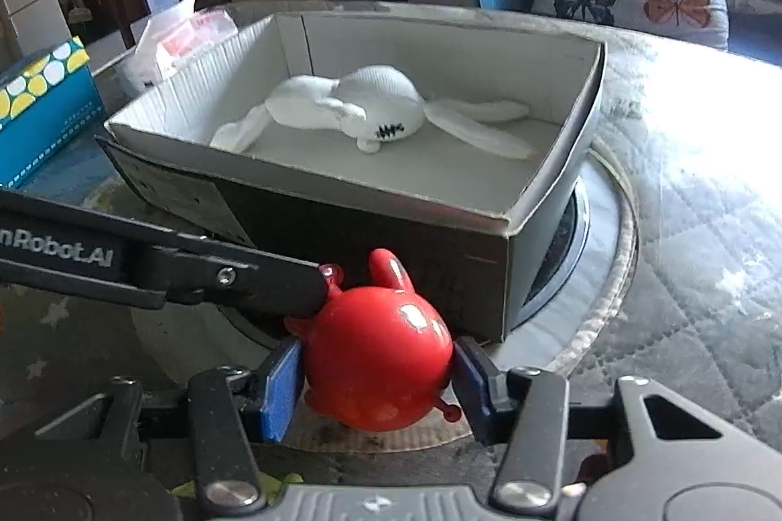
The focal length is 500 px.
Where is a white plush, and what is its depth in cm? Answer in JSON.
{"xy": [375, 104], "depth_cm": 30.1}
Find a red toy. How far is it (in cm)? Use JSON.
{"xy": [378, 345], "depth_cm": 12.5}
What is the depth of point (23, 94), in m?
0.392
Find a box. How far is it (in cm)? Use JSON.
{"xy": [468, 219], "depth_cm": 17.6}
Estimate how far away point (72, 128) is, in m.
0.464
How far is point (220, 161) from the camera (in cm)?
23.1
